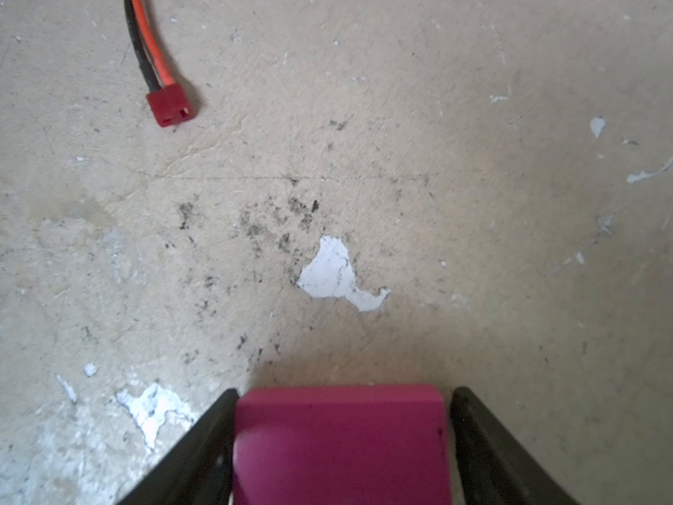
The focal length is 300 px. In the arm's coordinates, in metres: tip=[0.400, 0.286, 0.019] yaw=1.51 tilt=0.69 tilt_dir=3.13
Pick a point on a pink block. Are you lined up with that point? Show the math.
Pink block: pixel (329, 445)
Going straight down, the gripper lands at: (341, 407)
Gap right in the image ≈ -0.003 m
Gap up in the image ≈ -0.006 m
Image right, in the arm's axes = (cos(yaw), sin(yaw)) = (cos(1.51), sin(1.51)) = (0.061, 0.998)
Image up, in the arm's axes = (-sin(yaw), cos(yaw)) = (-0.998, 0.061)
Move = gap right × image right + gap up × image up = -0.003 × (0.061, 0.998) + (-0.006) × (-0.998, 0.061) = (0.006, -0.003) m
Target = tip + move = (0.400, 0.286) + (0.006, -0.003) = (0.406, 0.283) m
Distance to move = √(0.006² + (-0.003)²) = 0.007 m
Lined up (within 0.02 m)? 0.007 < 0.02, so yes
